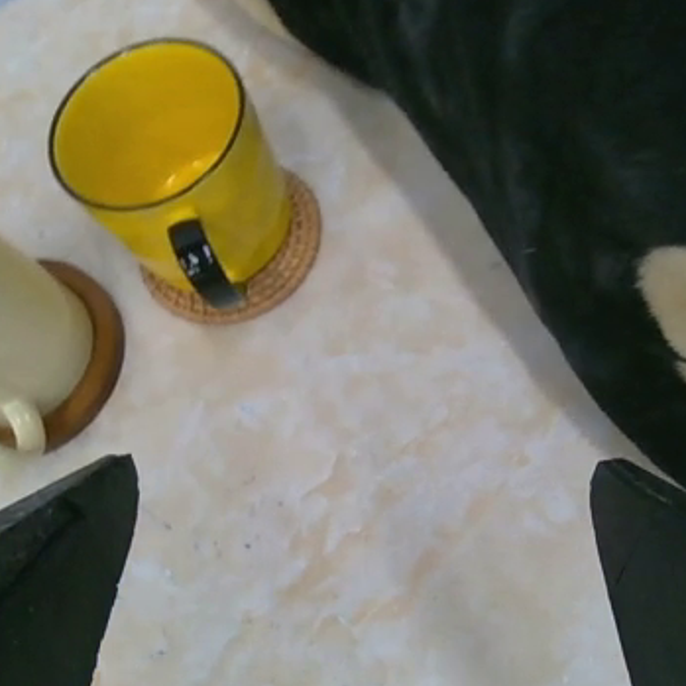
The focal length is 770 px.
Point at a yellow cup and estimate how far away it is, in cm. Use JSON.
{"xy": [158, 140], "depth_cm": 37.8}
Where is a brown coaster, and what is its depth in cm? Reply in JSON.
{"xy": [289, 268], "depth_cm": 38.6}
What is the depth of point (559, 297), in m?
0.288
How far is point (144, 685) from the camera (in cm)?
33.3
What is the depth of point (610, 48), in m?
0.205
